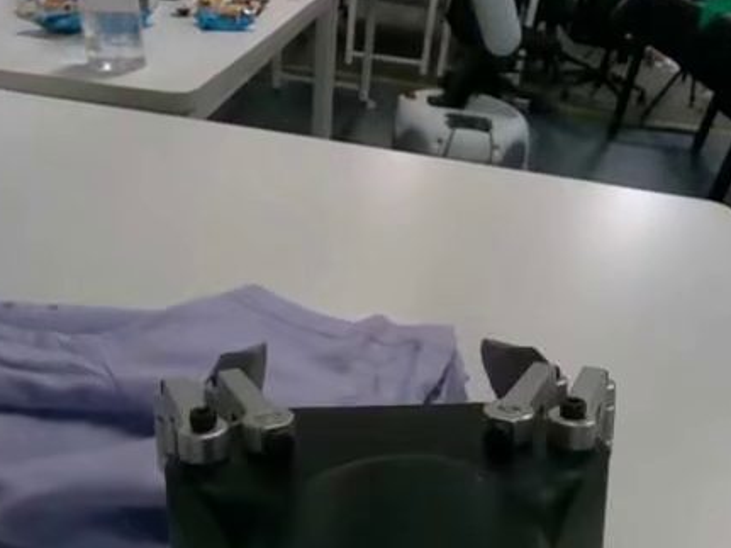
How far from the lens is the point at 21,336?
318mm

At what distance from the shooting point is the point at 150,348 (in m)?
0.317

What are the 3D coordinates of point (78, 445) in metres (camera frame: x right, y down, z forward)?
(-0.137, 0.082, 0.272)

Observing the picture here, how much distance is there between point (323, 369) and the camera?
0.317 meters

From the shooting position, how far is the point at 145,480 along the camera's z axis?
239 millimetres

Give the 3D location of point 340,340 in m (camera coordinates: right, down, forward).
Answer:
(-0.015, 0.040, 0.336)

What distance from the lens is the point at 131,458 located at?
0.248m

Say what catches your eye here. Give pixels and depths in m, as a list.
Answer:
- T-shirt (95, 411): 0.287 m

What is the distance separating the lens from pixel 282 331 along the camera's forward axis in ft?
1.115

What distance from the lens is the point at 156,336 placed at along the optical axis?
326mm

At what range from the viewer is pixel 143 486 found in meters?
0.238
